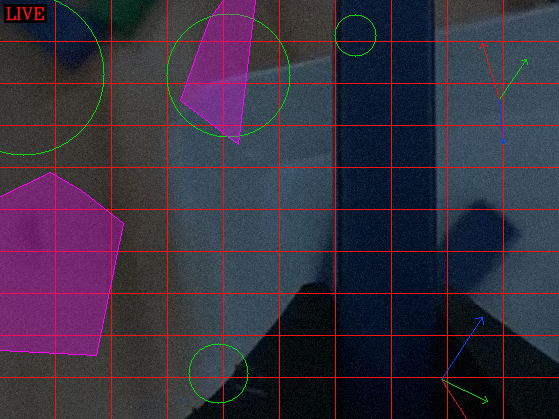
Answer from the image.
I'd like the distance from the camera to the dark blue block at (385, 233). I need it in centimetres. ~9 cm
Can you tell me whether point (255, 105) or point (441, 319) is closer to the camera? point (441, 319)
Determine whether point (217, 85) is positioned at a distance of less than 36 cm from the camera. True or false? true
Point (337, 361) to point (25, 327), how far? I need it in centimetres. ~25 cm
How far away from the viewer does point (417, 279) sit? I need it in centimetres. ~9 cm
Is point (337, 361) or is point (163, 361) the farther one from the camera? point (163, 361)
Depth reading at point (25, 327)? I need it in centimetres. ~31 cm
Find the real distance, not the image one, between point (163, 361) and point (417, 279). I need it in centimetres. ~22 cm
